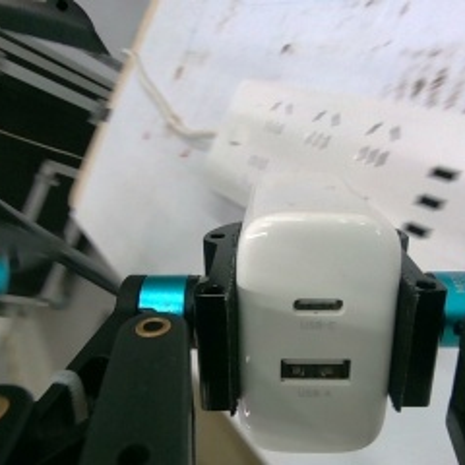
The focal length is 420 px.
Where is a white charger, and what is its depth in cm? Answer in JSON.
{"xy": [318, 247], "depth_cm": 7.8}
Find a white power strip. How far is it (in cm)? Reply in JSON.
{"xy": [444, 169], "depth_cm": 18.8}
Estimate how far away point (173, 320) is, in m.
0.073
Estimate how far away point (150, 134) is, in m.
0.466
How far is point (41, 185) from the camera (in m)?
1.536
